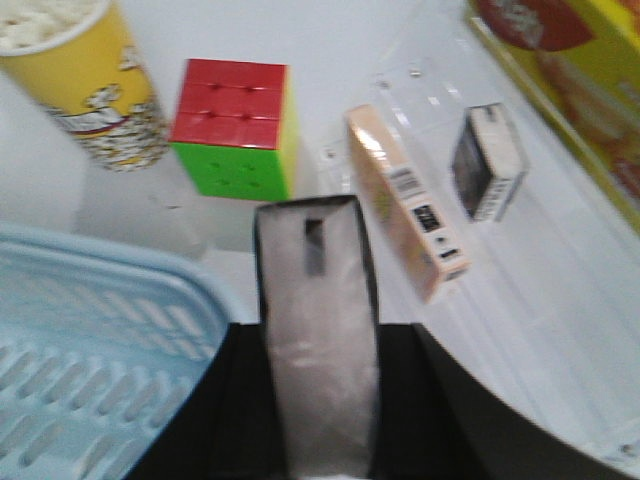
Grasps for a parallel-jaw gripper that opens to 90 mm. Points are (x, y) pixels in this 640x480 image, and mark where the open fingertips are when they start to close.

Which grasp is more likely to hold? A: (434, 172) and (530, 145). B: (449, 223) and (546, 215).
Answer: A

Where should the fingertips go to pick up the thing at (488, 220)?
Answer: [[443, 175], [526, 151]]

